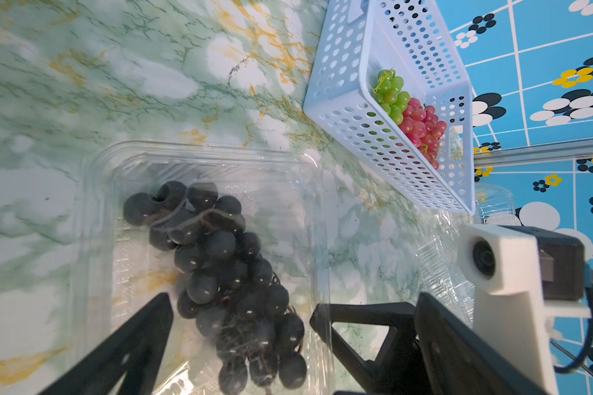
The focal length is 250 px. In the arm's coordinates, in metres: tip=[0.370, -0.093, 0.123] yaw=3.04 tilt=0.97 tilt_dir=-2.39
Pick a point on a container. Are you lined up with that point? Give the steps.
Container: at (124, 270)
Going straight down, the gripper lands at: (195, 273)
Offset right in the picture ≈ -0.032 m
Offset up in the picture ≈ 0.002 m
Picture right, in the arm's axes = (cos(yaw), sin(yaw)) = (cos(3.04), sin(3.04)) = (-0.995, 0.101)
Picture up, in the arm's axes = (-sin(yaw), cos(yaw)) = (-0.101, -0.995)
Move = offset right × picture right + offset up × picture up = -0.032 × (-0.995, 0.101) + 0.002 × (-0.101, -0.995) = (0.032, -0.005) m
Goal = tip + move = (0.370, -0.093) + (0.032, -0.005) = (0.402, -0.098) m
Distance to move = √(0.032² + (-0.005)²) = 0.032 m
Lined up (within 0.02 m)? 0.032 ≥ 0.02, so no
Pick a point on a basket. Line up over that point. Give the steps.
Basket: at (384, 10)
Going straight down, the gripper lands at: (195, 273)
Offset right in the picture ≈ 0.273 m
Offset up in the picture ≈ 0.333 m
Picture right, in the arm's axes = (cos(yaw), sin(yaw)) = (cos(3.04), sin(3.04)) = (-0.995, 0.101)
Picture up, in the arm's axes = (-sin(yaw), cos(yaw)) = (-0.101, -0.995)
Move = offset right × picture right + offset up × picture up = 0.273 × (-0.995, 0.101) + 0.333 × (-0.101, -0.995) = (-0.305, -0.304) m
Goal = tip + move = (0.370, -0.093) + (-0.305, -0.304) = (0.065, -0.397) m
Distance to move = √((-0.305)² + (-0.304)²) = 0.431 m
Lined up to begin with (within 0.02 m)? 0.431 ≥ 0.02, so no
